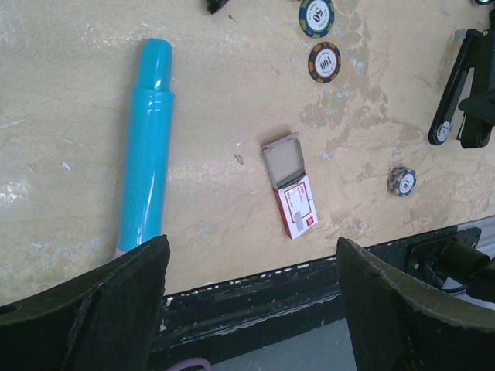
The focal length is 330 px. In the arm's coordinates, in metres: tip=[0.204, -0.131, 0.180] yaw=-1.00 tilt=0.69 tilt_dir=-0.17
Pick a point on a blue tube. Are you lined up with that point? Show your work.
Blue tube: at (147, 178)
Where the gripper would land if it went straight down: (170, 163)
Error right in the image ≈ -0.020 m
Error up in the image ≈ -0.009 m
Image right, in the arm's axes = (cos(yaw), sin(yaw)) = (cos(-1.00), sin(-1.00)) = (0.540, -0.841)
Image up, in the arm's axes = (-sin(yaw), cos(yaw)) = (0.841, 0.540)
Move = error right × image right + error up × image up = -0.020 × (0.540, -0.841) + (-0.009) × (0.841, 0.540) = (-0.018, 0.012) m
Target = tip + move = (0.204, -0.131) + (-0.018, 0.012) = (0.186, -0.119) m
Distance to move = √((-0.018)² + 0.012²) = 0.022 m
Lined up (within 0.02 m)? 0.022 ≥ 0.02, so no
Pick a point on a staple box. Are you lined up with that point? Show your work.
Staple box: at (293, 193)
Where the gripper would land if it went straight down: (170, 163)
Error right in the image ≈ 0.131 m
Error up in the image ≈ -0.057 m
Image right, in the arm's axes = (cos(yaw), sin(yaw)) = (cos(-1.00), sin(-1.00)) = (0.540, -0.841)
Image up, in the arm's axes = (-sin(yaw), cos(yaw)) = (0.841, 0.540)
Move = error right × image right + error up × image up = 0.131 × (0.540, -0.841) + (-0.057) × (0.841, 0.540) = (0.023, -0.141) m
Target = tip + move = (0.204, -0.131) + (0.023, -0.141) = (0.227, -0.272) m
Distance to move = √(0.023² + (-0.141)²) = 0.143 m
Lined up (within 0.02 m)? 0.143 ≥ 0.02, so no
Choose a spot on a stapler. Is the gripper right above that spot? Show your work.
Stapler: at (486, 73)
Where the gripper would land if it went straight down: (170, 163)
Error right in the image ≈ 0.385 m
Error up in the image ≈ 0.069 m
Image right, in the arm's axes = (cos(yaw), sin(yaw)) = (cos(-1.00), sin(-1.00)) = (0.540, -0.841)
Image up, in the arm's axes = (-sin(yaw), cos(yaw)) = (0.841, 0.540)
Move = error right × image right + error up × image up = 0.385 × (0.540, -0.841) + 0.069 × (0.841, 0.540) = (0.266, -0.287) m
Target = tip + move = (0.204, -0.131) + (0.266, -0.287) = (0.470, -0.418) m
Distance to move = √(0.266² + (-0.287)²) = 0.391 m
Lined up (within 0.02 m)? 0.391 ≥ 0.02, so no
